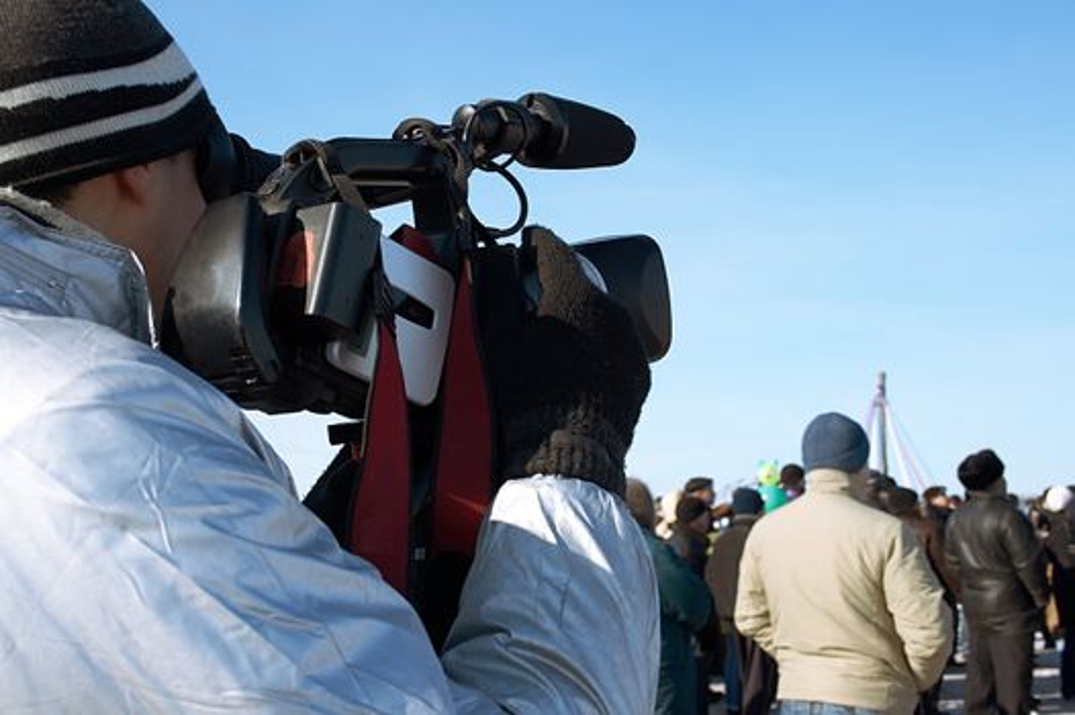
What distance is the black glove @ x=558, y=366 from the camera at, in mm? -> about 1711 mm
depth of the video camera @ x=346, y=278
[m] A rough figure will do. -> about 1.63 m
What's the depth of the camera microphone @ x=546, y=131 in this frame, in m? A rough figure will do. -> about 1.95 m
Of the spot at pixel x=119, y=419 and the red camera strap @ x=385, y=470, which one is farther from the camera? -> the red camera strap @ x=385, y=470
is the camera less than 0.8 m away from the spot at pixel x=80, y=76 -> no
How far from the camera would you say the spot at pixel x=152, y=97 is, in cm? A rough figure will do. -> about 162 cm
